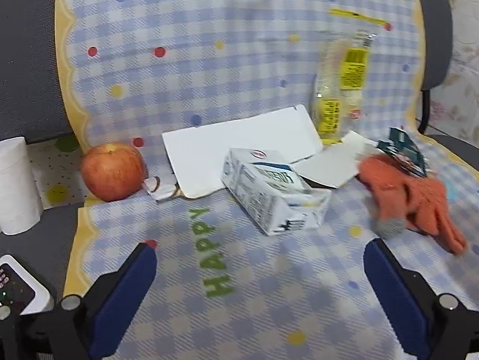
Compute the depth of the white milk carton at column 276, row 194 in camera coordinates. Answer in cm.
22.4 centimeters
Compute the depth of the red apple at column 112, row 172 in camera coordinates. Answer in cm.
28.2 centimeters
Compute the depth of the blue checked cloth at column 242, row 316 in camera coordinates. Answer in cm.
18.6 centimeters
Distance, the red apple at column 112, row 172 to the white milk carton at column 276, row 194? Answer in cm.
19.1 centimeters
